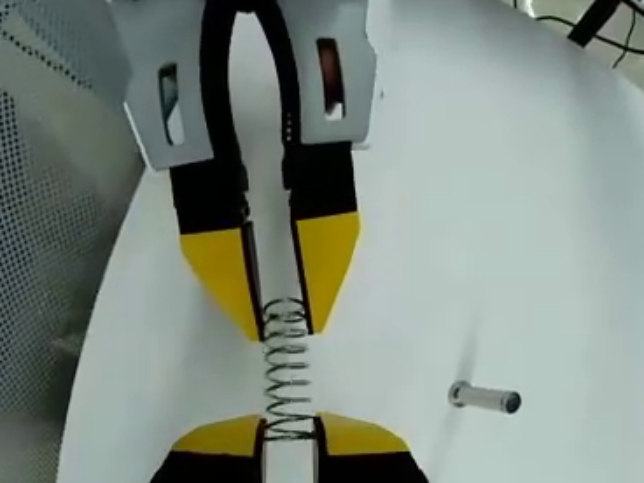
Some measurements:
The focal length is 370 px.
what depth is the spot at pixel 265,282 at
Say it as you would aloud.
Answer: Two hundred fourteen millimetres.
From the camera, how far is the spot at pixel 328,394? Say it as you would aloud.
Answer: Two hundred millimetres.
From where this photo was taken, how far away is the spot at pixel 441,210? Say it as you would aloud.
Answer: Two hundred forty-six millimetres.
Along the viewing direction, how far away is the spot at pixel 466,114? Say it as you would aloud.
Answer: Two hundred seventy-seven millimetres.
Which has the larger distance to the camera, the spot at pixel 322,434 or the spot at pixel 427,130?
Answer: The spot at pixel 427,130.
